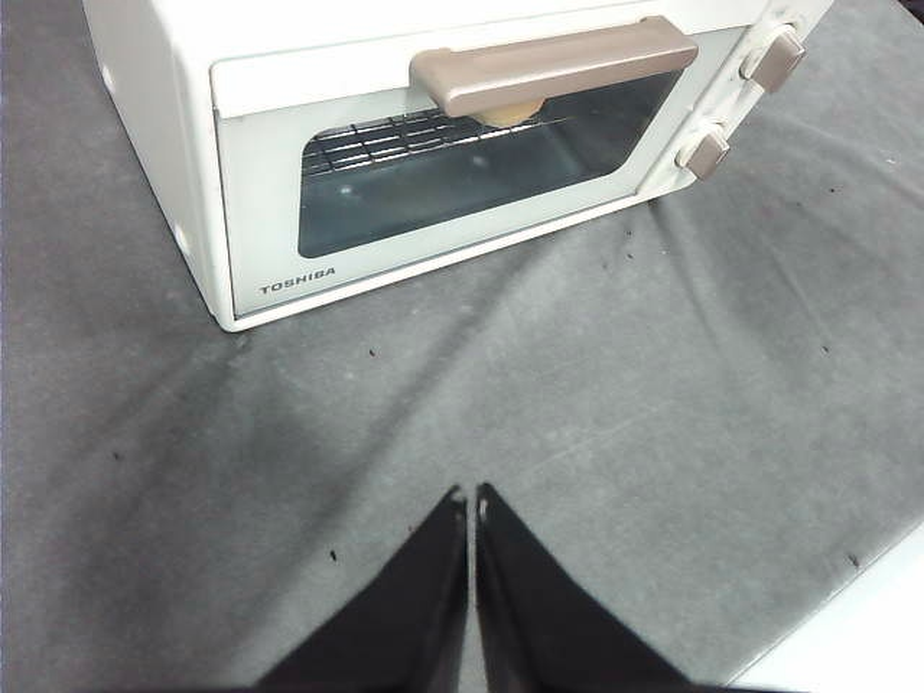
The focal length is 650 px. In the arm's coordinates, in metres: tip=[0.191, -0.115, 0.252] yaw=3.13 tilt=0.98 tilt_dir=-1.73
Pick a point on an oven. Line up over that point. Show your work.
Oven: at (160, 87)
Spot straight below the gripper: (372, 684)
Error right in the picture ≈ -0.109 m
Error up in the picture ≈ 0.178 m
Picture right, in the arm's axes = (cos(yaw), sin(yaw)) = (cos(3.13), sin(3.13)) = (-1.000, 0.012)
Picture up, in the arm's axes = (-sin(yaw), cos(yaw)) = (-0.012, -1.000)
Move = error right * picture right + error up * picture up = -0.109 * (-1.000, 0.012) + 0.178 * (-0.012, -1.000) = (0.107, -0.179) m
New position = tip + move = (0.191, -0.115) + (0.107, -0.179) = (0.298, -0.294) m
Length of the move = sqrt(0.107^2 + (-0.179)^2) = 0.209 m
Lined up before the move (within 0.02 m)? 0.209 >= 0.02, so no
